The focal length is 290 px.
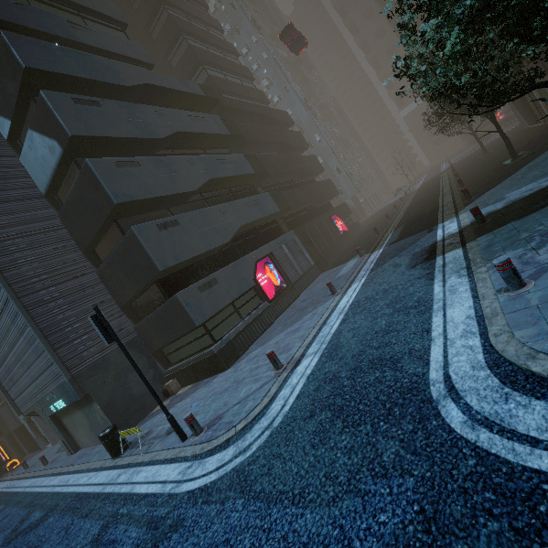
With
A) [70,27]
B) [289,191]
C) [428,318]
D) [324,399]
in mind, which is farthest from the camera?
[289,191]

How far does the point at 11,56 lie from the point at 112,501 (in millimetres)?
15206

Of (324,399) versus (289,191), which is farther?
(289,191)

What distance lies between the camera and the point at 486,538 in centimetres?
223

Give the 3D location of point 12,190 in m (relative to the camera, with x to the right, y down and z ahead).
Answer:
(-11.01, -3.52, 12.31)

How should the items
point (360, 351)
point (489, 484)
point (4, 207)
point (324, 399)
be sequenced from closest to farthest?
point (489, 484), point (324, 399), point (360, 351), point (4, 207)

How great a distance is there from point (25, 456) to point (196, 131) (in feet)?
105

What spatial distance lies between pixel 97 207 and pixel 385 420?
12.3 metres

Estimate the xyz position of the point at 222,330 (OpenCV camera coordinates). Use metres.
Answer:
(-2.14, 2.36, 12.31)

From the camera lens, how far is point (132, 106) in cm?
1373

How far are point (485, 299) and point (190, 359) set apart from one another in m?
10.5

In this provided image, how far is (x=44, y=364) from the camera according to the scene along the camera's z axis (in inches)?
467

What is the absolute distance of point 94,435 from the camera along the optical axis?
12.7 meters

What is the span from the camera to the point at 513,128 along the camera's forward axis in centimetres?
3335

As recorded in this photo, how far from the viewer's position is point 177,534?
4.41m

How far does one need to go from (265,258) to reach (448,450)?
13447 millimetres

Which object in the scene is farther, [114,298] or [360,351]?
[114,298]

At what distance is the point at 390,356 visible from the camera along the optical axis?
5312 mm

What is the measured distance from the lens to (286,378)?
729 centimetres

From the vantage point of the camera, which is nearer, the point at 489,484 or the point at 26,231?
the point at 489,484

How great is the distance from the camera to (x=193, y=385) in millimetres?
12276

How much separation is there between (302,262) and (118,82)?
13.3 meters

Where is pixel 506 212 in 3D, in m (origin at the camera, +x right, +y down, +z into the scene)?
(6.73, -1.78, 8.41)
